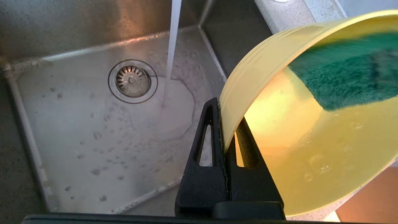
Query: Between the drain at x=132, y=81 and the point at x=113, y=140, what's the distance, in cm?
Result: roughly 15.5cm
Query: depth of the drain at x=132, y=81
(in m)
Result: roughly 0.518m
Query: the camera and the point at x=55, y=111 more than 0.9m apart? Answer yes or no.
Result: no
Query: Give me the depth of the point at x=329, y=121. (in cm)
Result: roughly 15.7cm
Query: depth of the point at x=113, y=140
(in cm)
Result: roughly 46.4cm
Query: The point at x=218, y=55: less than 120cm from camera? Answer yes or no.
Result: yes
